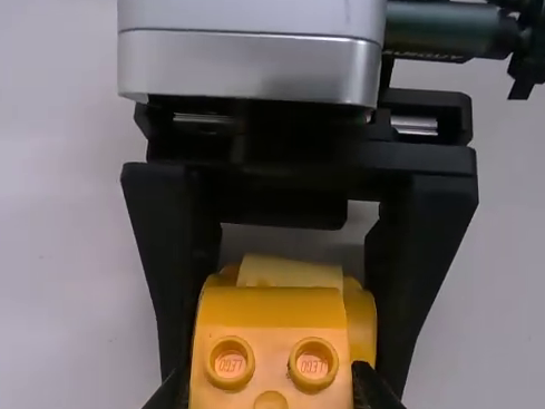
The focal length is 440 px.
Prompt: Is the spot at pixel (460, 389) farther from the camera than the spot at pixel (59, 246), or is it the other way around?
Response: the spot at pixel (59, 246)

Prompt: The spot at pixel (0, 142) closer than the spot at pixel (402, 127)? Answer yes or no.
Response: no

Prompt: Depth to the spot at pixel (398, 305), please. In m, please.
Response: 0.119 metres

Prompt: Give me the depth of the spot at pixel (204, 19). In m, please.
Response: 0.075 metres

